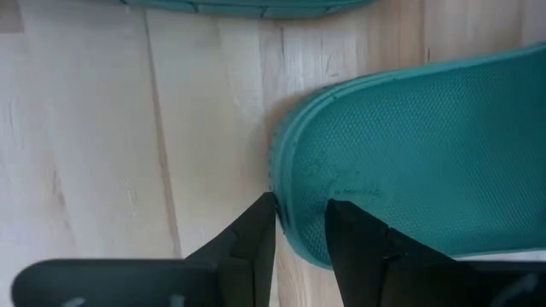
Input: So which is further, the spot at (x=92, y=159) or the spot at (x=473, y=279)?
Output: The spot at (x=92, y=159)
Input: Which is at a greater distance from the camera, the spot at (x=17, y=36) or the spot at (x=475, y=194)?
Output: The spot at (x=475, y=194)
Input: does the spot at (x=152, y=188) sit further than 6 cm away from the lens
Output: Yes
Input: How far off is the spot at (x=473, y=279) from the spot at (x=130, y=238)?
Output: 12.6 cm
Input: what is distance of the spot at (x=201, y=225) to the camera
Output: 12.6 cm
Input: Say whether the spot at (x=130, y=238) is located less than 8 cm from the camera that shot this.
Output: No
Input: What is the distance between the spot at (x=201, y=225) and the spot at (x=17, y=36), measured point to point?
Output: 10.2 cm
